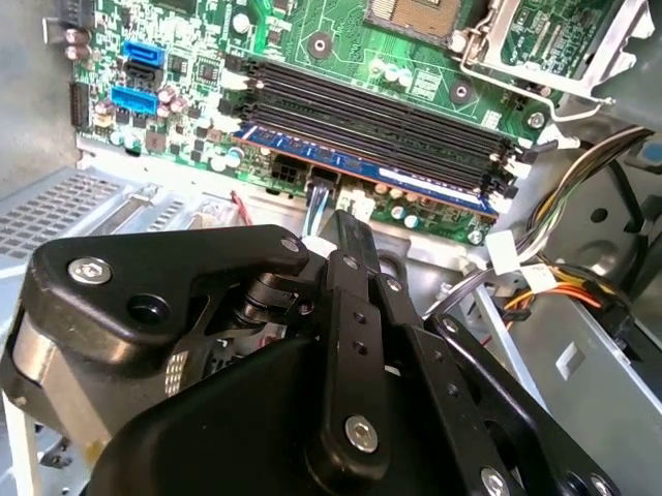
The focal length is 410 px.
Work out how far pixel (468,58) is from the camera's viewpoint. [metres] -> Approx. 0.196 metres.
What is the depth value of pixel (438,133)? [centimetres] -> Approx. 21.6 centimetres.
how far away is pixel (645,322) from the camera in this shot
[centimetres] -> Approx. 24.8 centimetres.
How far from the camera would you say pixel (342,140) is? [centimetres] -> Approx. 21.7 centimetres.
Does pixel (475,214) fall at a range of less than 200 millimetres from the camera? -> No.
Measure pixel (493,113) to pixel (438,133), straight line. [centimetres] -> Approx. 3.0 centimetres.
